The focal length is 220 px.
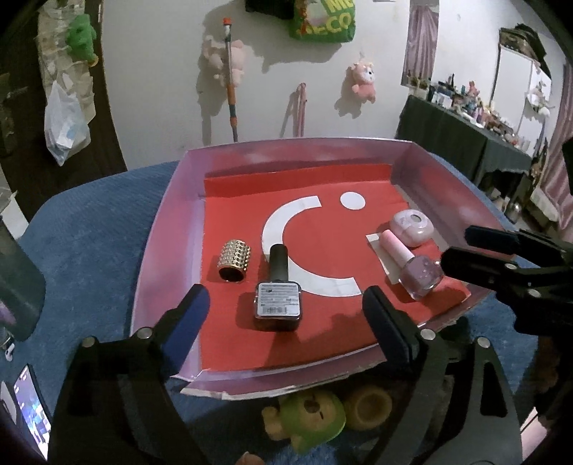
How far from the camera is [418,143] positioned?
1.182 m

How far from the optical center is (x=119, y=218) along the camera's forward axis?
23.9cm

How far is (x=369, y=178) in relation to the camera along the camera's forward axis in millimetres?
291

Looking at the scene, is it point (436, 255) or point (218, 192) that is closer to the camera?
point (436, 255)

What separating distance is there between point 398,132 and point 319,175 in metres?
1.452

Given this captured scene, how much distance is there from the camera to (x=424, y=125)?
1.081 m

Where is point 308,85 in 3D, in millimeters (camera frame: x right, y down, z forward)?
(132, -786, 1028)

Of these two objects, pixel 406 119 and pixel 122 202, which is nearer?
pixel 122 202

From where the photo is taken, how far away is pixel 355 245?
0.219 metres

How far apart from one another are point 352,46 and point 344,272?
1302 mm

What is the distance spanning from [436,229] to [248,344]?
257mm

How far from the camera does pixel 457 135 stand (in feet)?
2.818

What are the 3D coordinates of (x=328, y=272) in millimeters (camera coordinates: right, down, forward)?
(40, 39, 195)

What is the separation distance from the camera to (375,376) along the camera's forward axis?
12.3 cm

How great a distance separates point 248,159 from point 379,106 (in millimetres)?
1347

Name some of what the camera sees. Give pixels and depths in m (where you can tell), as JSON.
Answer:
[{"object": "cluttered dark table", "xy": [465, 143], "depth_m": 0.824}, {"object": "lit phone", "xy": [30, 411]}, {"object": "gold studded cylinder", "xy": [234, 263], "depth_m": 0.173}, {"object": "dark nail polish bottle", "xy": [277, 297], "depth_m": 0.151}, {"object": "shallow pink tray", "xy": [160, 233], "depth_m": 0.143}]

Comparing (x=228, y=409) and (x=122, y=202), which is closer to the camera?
(x=228, y=409)

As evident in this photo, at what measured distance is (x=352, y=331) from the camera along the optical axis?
0.501ft
